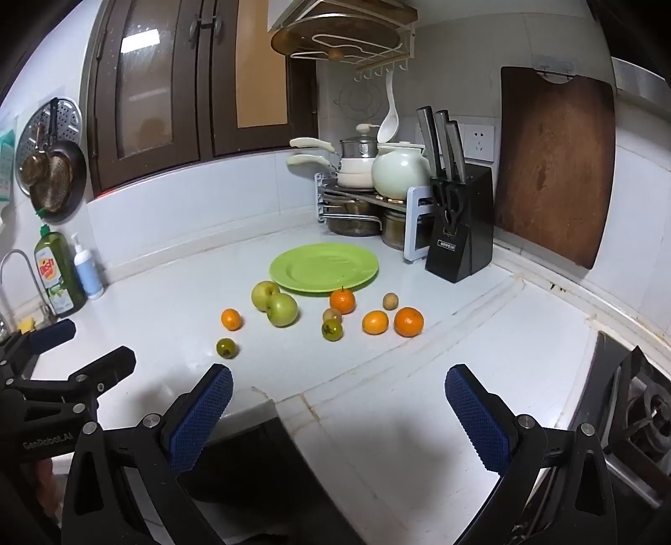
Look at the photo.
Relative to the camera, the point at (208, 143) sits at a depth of 24.0 inches.
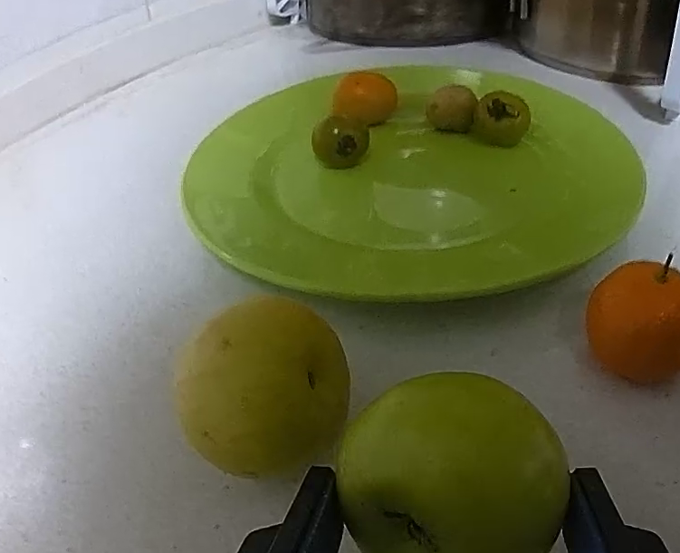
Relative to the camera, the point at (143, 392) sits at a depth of 7.4 inches.
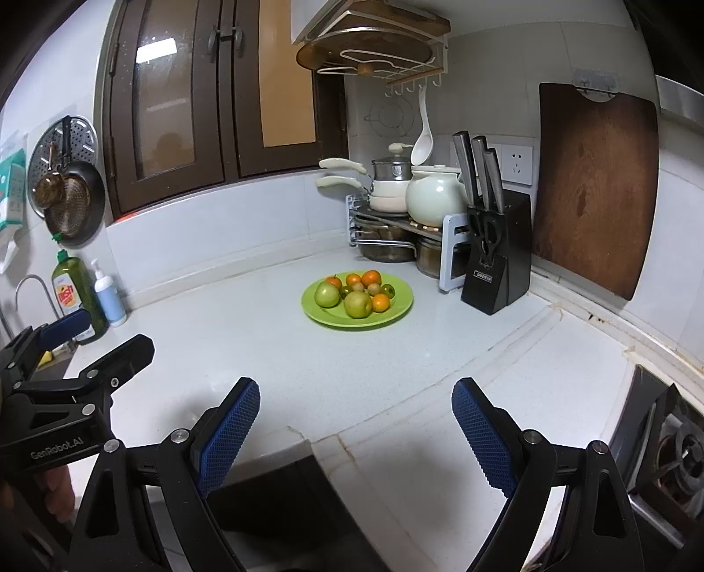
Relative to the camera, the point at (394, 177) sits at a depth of 25.3 inches.
